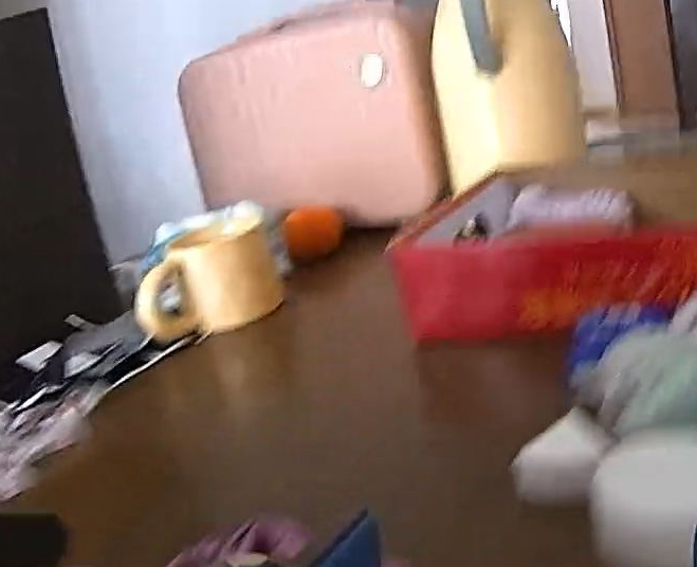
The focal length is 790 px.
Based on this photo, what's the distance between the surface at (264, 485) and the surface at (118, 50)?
141.4 inches

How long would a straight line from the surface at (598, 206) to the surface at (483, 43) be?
7.0 inches

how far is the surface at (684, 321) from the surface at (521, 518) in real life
5.7 inches

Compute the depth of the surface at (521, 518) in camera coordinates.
12.9 inches

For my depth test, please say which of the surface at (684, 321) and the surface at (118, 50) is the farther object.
the surface at (118, 50)

